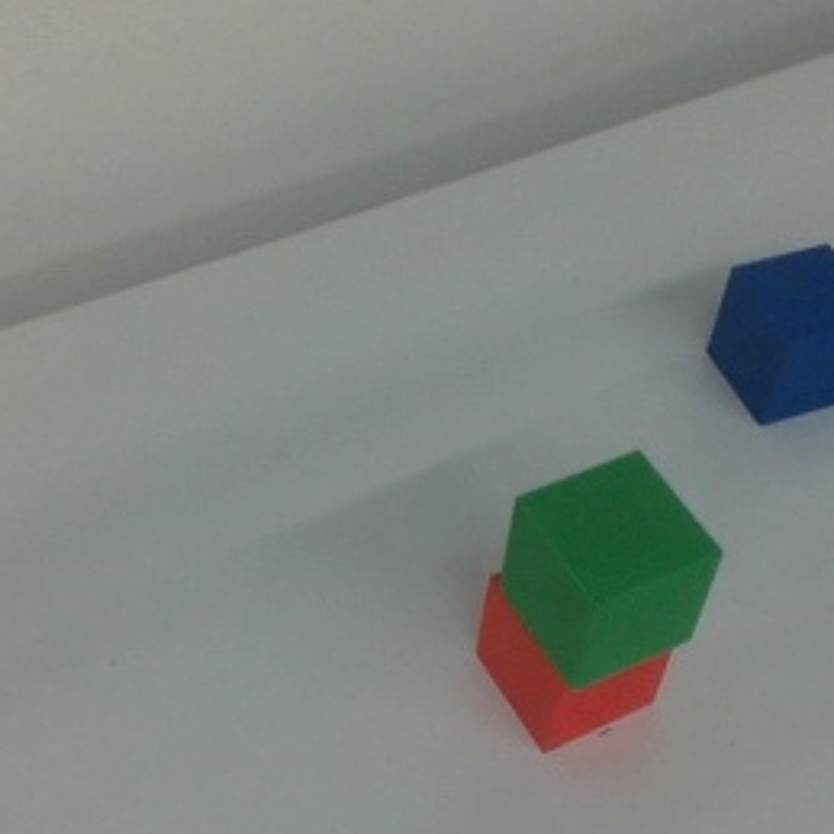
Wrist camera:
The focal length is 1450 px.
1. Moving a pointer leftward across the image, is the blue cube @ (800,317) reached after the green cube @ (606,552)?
No
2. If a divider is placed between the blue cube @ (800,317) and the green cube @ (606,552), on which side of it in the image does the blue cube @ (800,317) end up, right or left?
Right
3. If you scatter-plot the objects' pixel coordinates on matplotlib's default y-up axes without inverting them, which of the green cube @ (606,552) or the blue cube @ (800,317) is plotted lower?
The blue cube
